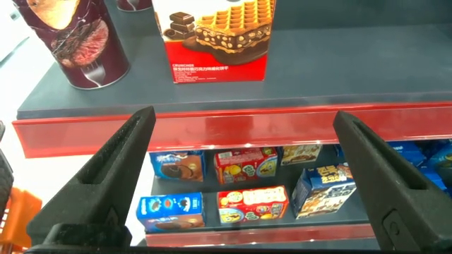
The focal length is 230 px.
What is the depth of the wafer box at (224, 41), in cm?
21.0
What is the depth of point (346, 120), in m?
0.114
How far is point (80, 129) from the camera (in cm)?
22.4
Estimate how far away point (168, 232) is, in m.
0.516
